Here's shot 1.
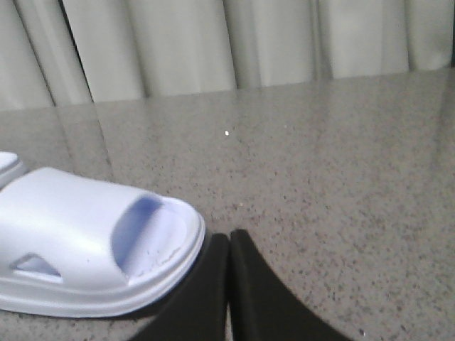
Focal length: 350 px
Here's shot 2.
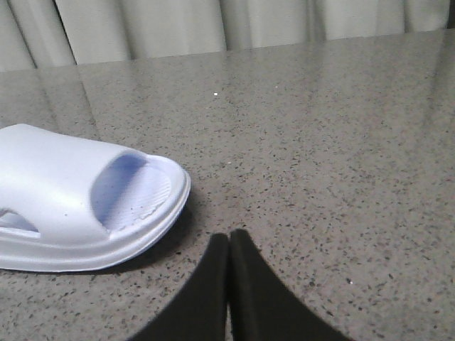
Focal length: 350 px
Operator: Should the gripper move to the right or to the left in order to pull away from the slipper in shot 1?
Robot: Right.
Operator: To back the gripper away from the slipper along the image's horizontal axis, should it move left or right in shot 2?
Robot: Right.
